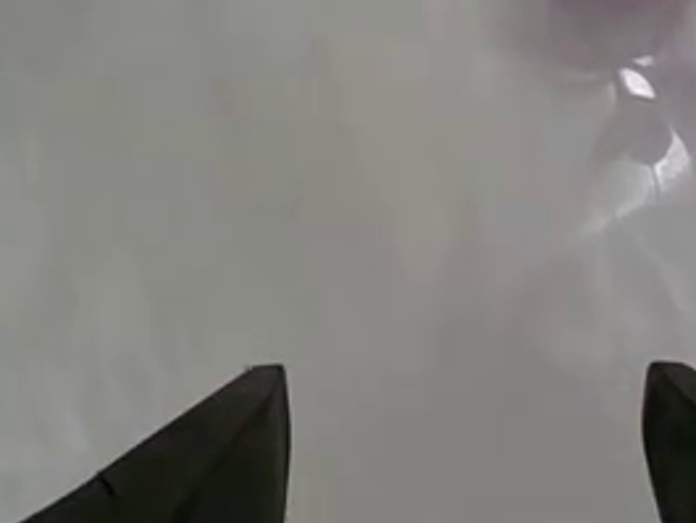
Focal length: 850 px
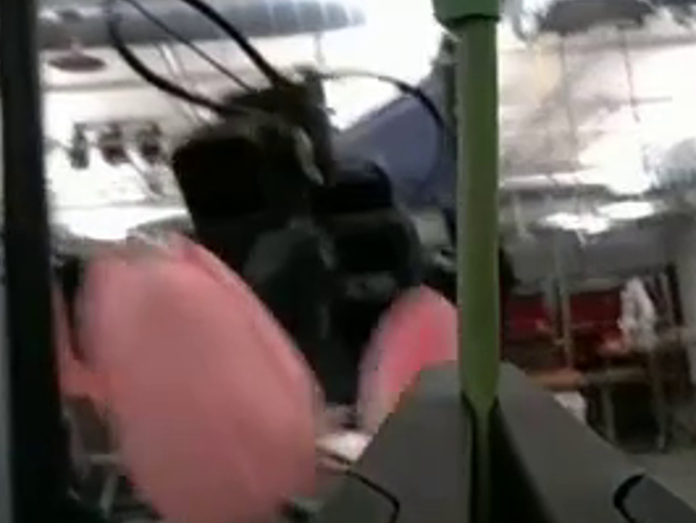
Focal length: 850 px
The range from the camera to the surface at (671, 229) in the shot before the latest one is 0.245 meters.
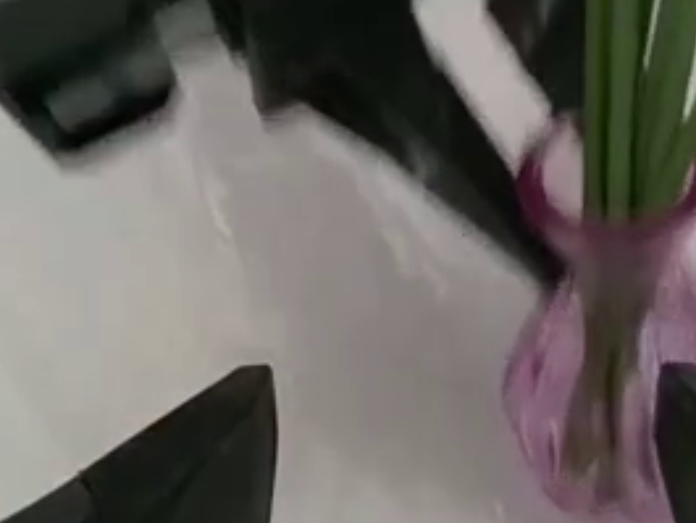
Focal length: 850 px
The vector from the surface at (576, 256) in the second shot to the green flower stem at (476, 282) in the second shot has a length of 5.294 meters.
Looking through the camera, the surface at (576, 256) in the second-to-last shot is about 5.205 meters away.
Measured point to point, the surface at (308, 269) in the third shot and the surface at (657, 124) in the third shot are 0.145 meters apart.
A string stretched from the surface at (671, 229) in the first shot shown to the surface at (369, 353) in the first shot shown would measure 0.096 meters.
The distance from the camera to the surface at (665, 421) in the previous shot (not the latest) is 5.149 meters.
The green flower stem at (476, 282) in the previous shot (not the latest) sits 0.100 meters from the camera.
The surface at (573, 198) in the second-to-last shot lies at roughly 5.151 meters from the camera.
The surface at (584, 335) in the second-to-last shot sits 5.234 meters from the camera.
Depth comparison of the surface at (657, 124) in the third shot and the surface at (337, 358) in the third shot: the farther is the surface at (337, 358) in the third shot.
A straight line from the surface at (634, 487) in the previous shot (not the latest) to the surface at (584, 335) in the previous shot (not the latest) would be 5.381 meters long.
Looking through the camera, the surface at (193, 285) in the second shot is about 0.145 meters away.
